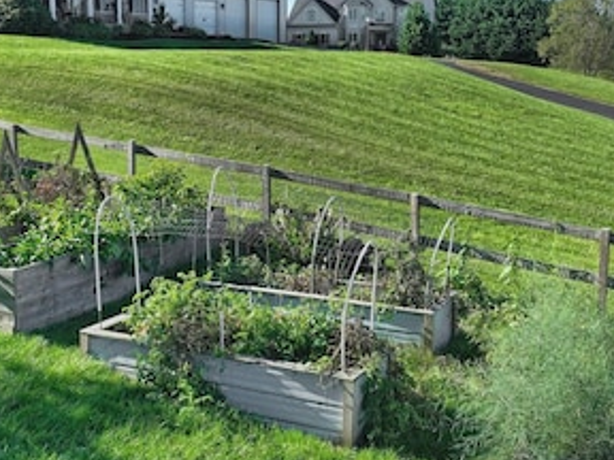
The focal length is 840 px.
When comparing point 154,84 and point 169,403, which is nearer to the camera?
point 169,403

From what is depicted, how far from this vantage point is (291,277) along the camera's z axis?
262 inches

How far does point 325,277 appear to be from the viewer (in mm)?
6591

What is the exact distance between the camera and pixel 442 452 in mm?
4937

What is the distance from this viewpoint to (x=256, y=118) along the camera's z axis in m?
17.5

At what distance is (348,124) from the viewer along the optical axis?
712 inches

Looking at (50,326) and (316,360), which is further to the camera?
(50,326)

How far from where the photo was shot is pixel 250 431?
4.94 metres

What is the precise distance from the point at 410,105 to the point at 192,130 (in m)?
6.67

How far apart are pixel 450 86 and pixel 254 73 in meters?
5.82

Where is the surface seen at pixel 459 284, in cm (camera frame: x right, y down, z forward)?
(122, 44, 692)

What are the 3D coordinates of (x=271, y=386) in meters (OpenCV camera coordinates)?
(-0.22, 0.94, 5.05)

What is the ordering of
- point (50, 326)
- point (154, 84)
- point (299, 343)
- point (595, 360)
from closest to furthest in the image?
point (595, 360)
point (299, 343)
point (50, 326)
point (154, 84)

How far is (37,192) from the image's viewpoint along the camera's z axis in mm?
8030

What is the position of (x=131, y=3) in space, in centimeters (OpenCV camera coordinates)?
(-780, -1004, 3674)

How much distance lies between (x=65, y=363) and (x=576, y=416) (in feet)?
10.6

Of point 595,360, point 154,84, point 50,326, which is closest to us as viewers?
point 595,360

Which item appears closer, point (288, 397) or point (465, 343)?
point (288, 397)

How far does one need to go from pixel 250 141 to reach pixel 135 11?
23355 millimetres

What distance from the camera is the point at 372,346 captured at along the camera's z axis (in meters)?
5.26

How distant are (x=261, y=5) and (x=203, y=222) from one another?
3822 centimetres

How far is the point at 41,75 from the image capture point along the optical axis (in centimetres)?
1895

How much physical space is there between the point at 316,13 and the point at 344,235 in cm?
5646
